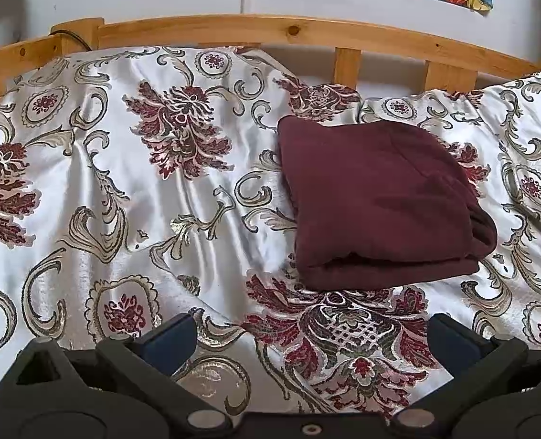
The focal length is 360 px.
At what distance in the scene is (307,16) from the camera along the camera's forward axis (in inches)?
24.54

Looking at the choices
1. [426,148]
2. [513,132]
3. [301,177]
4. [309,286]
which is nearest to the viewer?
[309,286]

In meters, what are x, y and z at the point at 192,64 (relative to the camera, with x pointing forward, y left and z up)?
(0.512, 0.126, 0.240)

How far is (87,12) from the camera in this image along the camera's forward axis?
0.590 m

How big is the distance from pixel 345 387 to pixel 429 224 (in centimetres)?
16.7

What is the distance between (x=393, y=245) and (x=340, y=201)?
6.1 cm

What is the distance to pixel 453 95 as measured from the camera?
0.598 meters

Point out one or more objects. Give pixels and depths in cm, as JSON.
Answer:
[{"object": "dark maroon garment", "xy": [380, 201], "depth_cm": 31.6}, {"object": "wooden bed rail", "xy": [308, 33], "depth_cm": 58.3}, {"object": "flowered satin bedspread", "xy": [126, 206], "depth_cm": 32.1}]

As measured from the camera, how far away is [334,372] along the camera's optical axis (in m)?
0.224

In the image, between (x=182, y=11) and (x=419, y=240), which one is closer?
(x=419, y=240)

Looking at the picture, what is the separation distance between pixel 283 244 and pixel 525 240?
11.49 inches

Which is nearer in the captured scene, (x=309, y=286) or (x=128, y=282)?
(x=128, y=282)

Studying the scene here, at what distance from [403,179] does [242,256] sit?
17.6 cm

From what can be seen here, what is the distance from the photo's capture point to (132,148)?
1.218 feet

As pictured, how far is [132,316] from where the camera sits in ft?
0.740

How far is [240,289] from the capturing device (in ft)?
0.921

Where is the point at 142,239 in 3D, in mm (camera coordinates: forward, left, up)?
(315, 118, -17)

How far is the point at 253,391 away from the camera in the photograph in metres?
0.184
